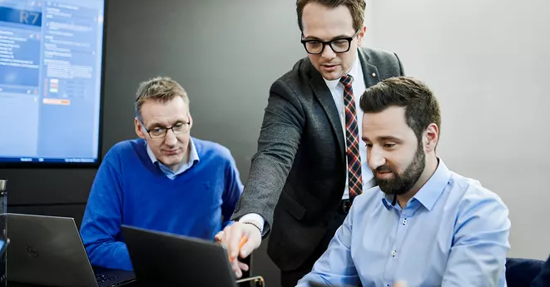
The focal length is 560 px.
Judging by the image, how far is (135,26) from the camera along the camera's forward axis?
9.69 ft

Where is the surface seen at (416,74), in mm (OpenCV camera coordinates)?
(882, -431, 3473)

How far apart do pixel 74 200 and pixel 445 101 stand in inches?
84.3

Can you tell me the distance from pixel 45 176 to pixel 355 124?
1.59m

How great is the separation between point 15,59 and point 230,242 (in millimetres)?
1692

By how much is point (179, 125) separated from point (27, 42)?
0.87 metres

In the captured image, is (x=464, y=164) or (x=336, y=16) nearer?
(x=336, y=16)

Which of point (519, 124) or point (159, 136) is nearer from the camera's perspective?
point (159, 136)

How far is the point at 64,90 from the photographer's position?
2.70 meters

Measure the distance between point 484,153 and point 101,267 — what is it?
2.10 meters

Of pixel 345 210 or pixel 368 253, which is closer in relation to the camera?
pixel 368 253

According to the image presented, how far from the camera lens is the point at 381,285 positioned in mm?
1633

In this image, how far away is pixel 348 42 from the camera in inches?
74.3

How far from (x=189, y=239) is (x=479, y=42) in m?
2.49

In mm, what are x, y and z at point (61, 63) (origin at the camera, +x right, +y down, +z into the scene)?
(-1024, -382, 2697)

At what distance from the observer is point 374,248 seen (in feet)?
5.53

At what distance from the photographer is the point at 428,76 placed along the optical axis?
11.2 ft

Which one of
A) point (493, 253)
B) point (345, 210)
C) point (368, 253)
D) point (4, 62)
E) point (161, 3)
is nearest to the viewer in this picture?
point (493, 253)

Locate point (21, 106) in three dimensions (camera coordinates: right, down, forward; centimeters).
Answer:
(-118, -17, 262)

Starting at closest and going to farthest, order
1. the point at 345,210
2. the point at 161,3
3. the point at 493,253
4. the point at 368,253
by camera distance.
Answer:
the point at 493,253 < the point at 368,253 < the point at 345,210 < the point at 161,3

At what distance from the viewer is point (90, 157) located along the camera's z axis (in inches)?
109

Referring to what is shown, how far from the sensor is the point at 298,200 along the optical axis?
2170 millimetres

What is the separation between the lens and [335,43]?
189cm
